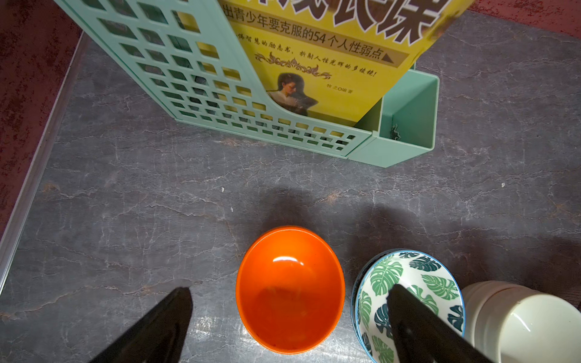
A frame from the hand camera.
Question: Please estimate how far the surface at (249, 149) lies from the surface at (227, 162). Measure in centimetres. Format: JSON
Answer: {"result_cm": 3.7}

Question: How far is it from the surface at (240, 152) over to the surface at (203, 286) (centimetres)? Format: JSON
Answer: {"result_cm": 17.5}

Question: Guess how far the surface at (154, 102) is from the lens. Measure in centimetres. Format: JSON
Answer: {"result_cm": 29.4}

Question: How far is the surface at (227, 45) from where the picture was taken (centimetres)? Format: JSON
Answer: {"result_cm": 13.9}

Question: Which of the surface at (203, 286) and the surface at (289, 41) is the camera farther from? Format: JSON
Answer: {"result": "surface at (203, 286)"}

